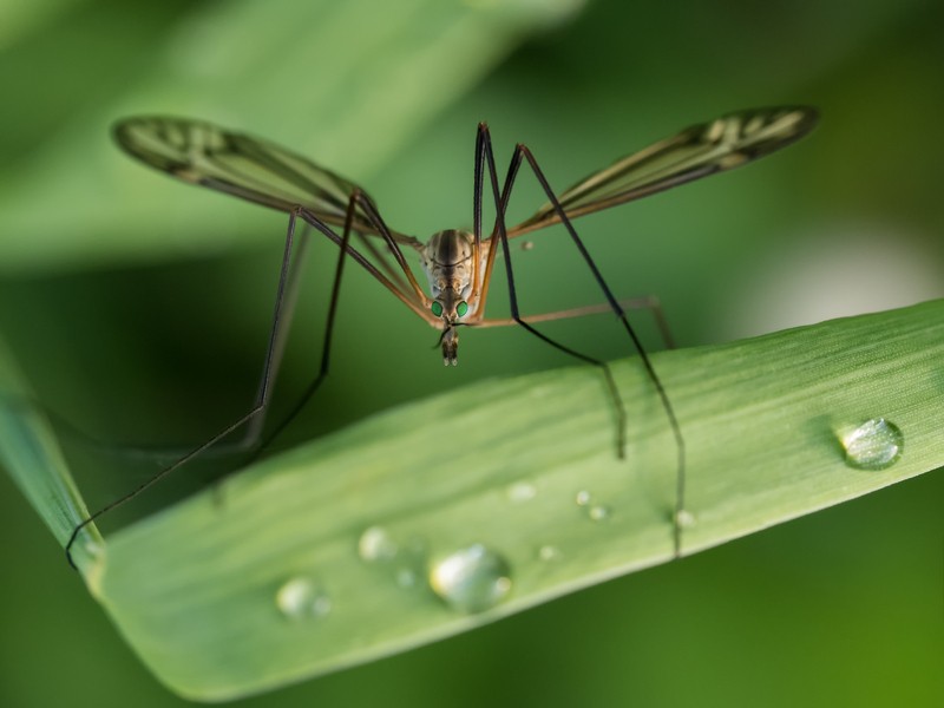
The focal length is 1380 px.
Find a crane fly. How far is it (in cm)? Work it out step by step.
Pixel: (444, 248)
Edges: (131, 153), (810, 130)
Apparent span = √((810 - 131)² + (153 - 130)²) = 679 px
Actual span ≈ 4.6 cm
Distance from the camera = focal length · actual span / apparent span = 1380 · 4.6 / 679 = 9.3 cm
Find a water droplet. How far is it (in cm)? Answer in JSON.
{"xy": [471, 578], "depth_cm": 6.5}
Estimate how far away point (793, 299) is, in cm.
11.4
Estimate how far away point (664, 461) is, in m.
0.068
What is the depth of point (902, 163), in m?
0.119
